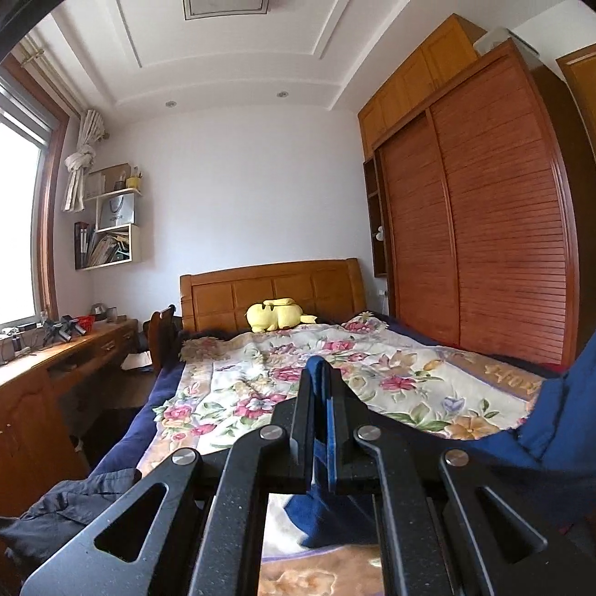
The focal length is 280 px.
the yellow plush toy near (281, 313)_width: 20.6 cm
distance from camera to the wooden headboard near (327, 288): 221.8 cm
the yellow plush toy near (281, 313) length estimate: 37.1 cm
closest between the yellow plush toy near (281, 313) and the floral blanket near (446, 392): the floral blanket
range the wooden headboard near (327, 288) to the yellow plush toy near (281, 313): 50.1 cm
